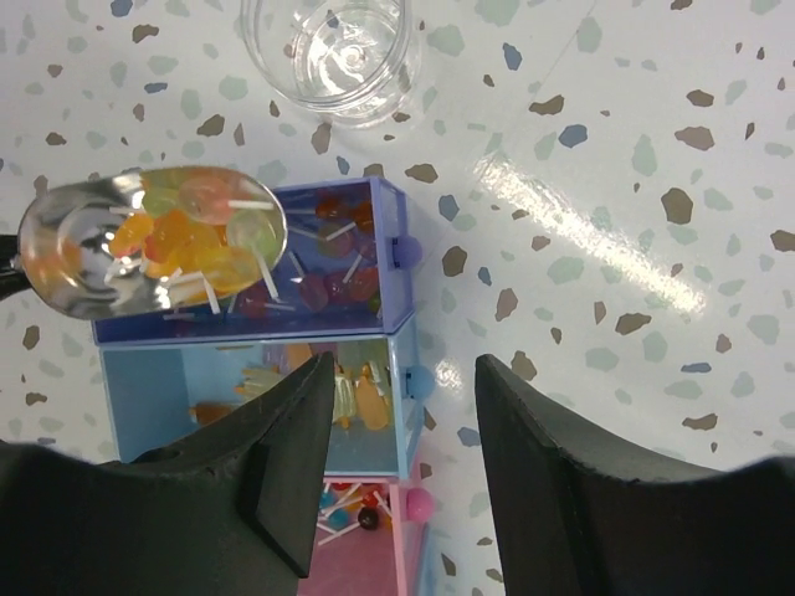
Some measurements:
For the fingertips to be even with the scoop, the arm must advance 7 centimetres.
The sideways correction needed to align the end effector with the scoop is 15 centimetres to the left.
